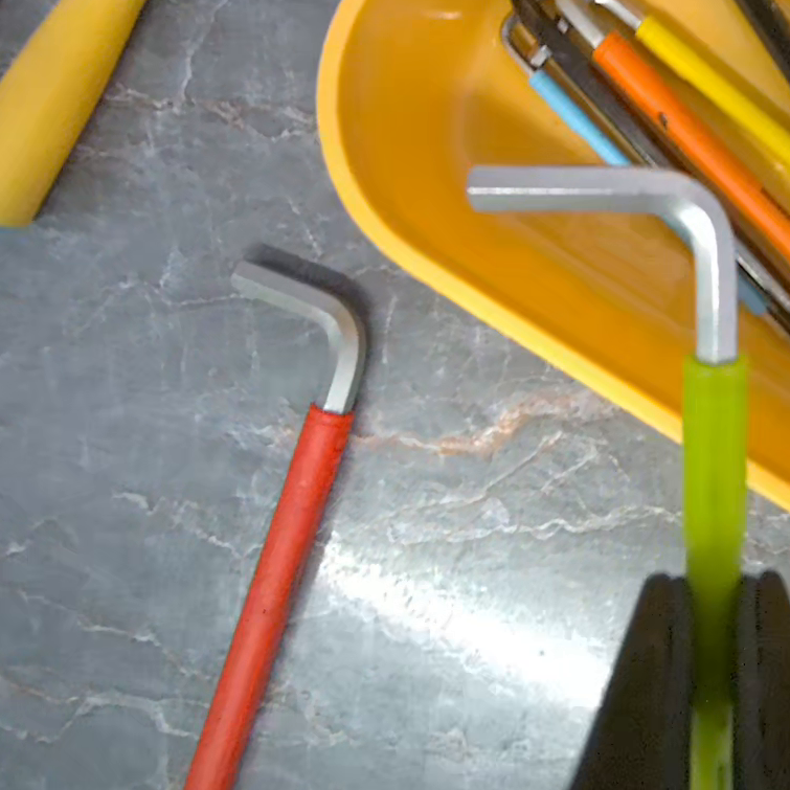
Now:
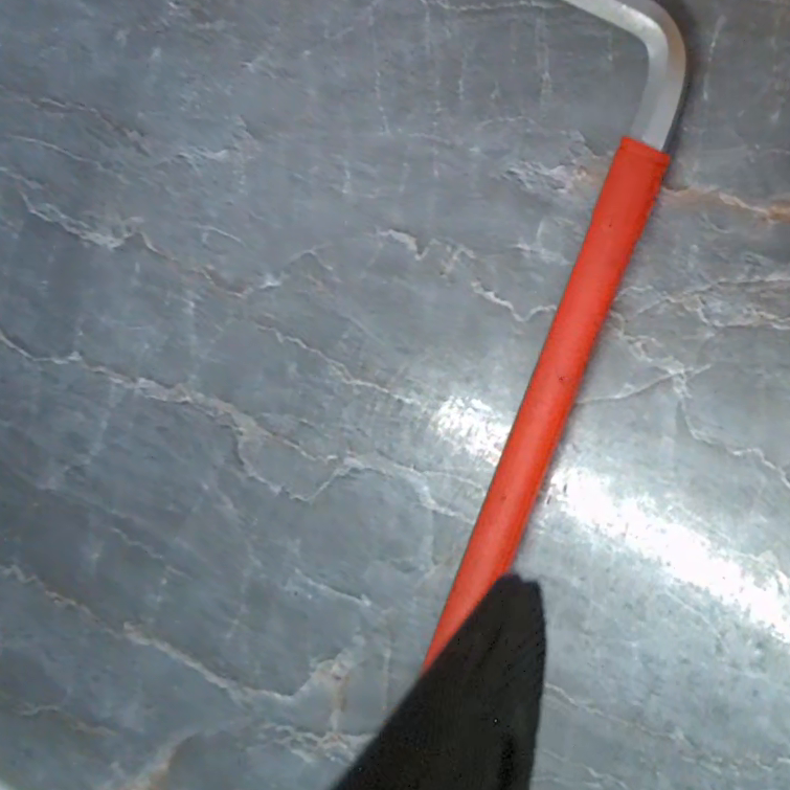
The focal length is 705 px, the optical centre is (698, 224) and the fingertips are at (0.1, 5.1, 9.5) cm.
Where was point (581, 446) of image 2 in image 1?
[296, 659]
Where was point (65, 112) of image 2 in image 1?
out of view
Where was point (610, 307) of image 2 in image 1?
[312, 541]
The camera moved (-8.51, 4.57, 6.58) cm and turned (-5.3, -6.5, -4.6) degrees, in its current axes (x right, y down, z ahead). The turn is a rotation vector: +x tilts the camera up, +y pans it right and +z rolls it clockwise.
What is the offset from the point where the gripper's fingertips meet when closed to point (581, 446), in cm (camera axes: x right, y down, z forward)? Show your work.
Match in image 1: (296, 659)
Lens distortion: small
With the camera's turn undone = (296, 659) rotated by (5.3, 6.5, 4.6) degrees = (384, 526)
Disparity in x = 384 - 581 = -197 px
Pixels from centre = 384 - 698 = -314 px
Depth = (focal length * move right - pixels from centre * move ahead) / disparity = (705 * (-8.51) - (-314) * 6.58) / (-197) = (-5999.55 - (-2066.12)) / (-197) = -3933.43 / (-197) = 20.0 cm
Right of the camera ~ -3.3 cm
Down from the camera ~ 5.9 cm
Offset = (right, down, depth) - fingertips = (-3.3, 5.9, 20.0) - (0.1, 5.1, 9.5) = (-3.4, 0.8, 10.5) cm
Between the fingers? no
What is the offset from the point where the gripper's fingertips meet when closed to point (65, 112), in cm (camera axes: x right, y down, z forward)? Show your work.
Match in image 1: out of view, so can't triangulate
Depth ~ 21.2 cm
Right of the camera ~ -19.1 cm
Down from the camera ~ -3.1 cm
Offset = (right, down, depth) - fingertips = (-19.1, -3.1, 21.2) - (0.1, 5.1, 9.5) = (-19.2, -8.2, 11.7) cm
Between the fingers? no
